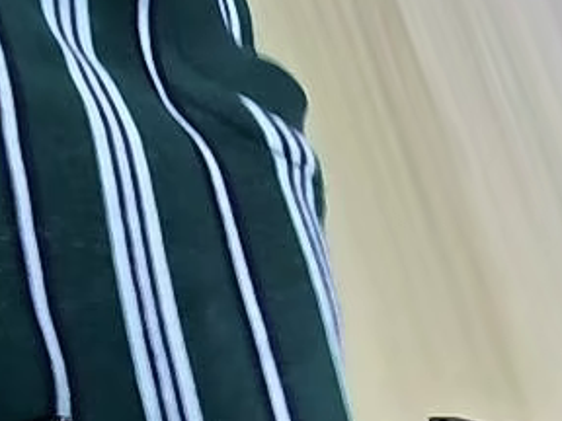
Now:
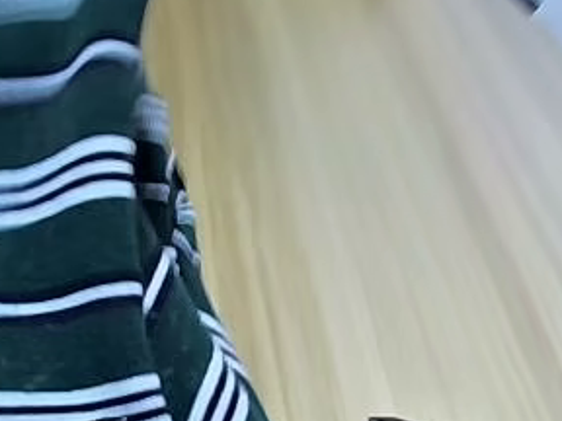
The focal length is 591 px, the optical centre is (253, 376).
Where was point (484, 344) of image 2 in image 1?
out of view
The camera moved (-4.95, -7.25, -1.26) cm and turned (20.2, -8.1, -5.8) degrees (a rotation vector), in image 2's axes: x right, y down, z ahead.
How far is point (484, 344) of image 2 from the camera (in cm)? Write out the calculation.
Match in image 1: out of view, so can't triangulate
Depth by eye ≈ 24.9 cm
